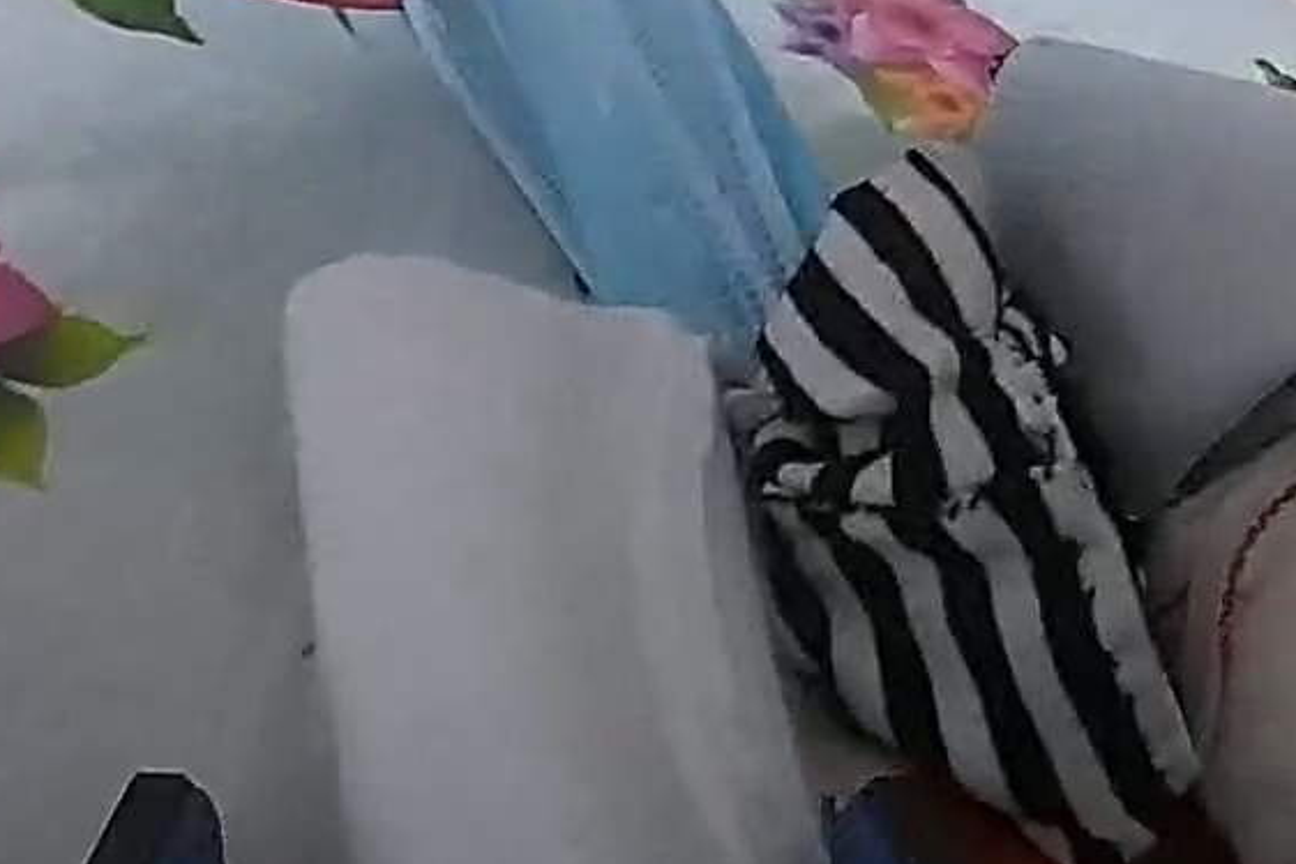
Jaw opening for the striped black-and-white cloth @ x=939, y=540? I need it in inches. Return JSON.

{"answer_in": 1.4}

What's your best estimate of how long the striped black-and-white cloth @ x=939, y=540 is? I need it in inches. Return JSON.

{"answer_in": 2.8}

Depth reading at the striped black-and-white cloth @ x=939, y=540? I need it in inches. Return JSON.

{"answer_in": 5.4}

